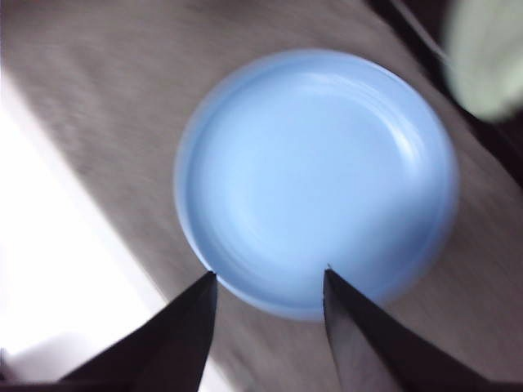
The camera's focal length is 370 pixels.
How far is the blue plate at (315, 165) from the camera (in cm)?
27.0
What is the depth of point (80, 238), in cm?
28.8
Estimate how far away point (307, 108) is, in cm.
29.4
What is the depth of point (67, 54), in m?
0.303
